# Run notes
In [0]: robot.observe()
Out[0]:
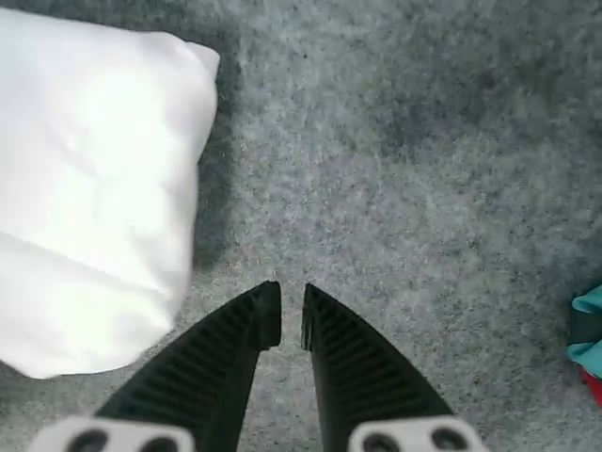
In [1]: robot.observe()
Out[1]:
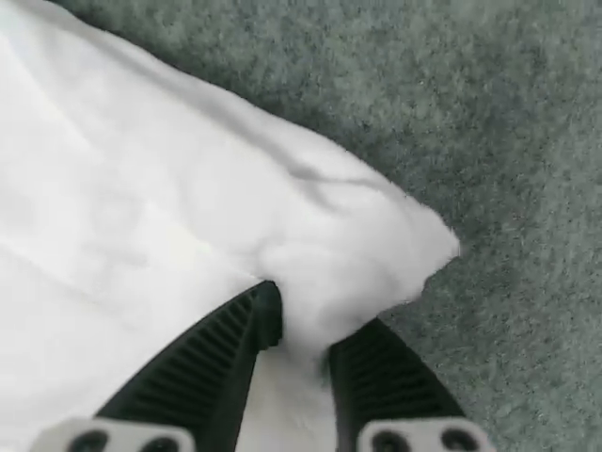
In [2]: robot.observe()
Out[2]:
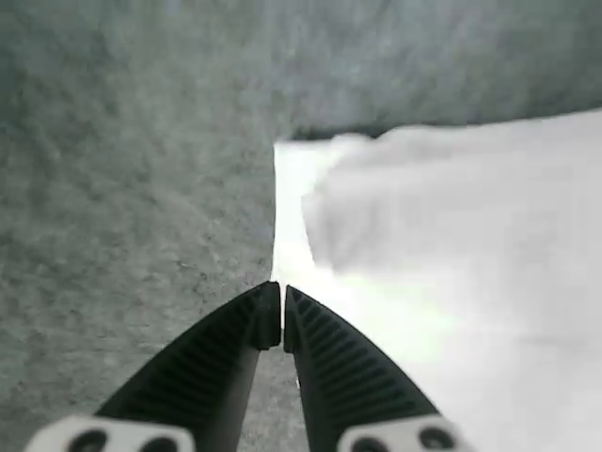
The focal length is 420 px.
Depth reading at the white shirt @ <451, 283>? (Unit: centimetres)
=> 16.2
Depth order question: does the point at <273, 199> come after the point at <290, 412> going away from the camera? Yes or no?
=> no
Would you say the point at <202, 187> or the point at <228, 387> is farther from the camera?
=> point at <202, 187>
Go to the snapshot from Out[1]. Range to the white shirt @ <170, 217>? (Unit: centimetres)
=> 14.2
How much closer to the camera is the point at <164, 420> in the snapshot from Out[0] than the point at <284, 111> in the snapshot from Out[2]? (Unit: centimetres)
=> 5.5
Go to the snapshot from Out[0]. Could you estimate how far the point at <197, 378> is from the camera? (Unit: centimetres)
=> 9.0
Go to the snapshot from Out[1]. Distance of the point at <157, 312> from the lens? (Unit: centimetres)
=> 14.9
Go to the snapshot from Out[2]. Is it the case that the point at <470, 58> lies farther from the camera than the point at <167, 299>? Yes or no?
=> no
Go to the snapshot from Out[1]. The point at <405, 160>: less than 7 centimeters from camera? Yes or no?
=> no
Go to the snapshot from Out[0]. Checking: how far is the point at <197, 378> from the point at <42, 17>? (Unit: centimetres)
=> 14.4
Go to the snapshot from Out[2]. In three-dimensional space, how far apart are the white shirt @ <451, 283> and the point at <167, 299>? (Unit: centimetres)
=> 11.0
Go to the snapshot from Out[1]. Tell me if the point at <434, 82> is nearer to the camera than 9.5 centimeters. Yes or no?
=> no
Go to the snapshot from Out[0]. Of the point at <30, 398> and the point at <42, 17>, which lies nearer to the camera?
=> point at <42, 17>
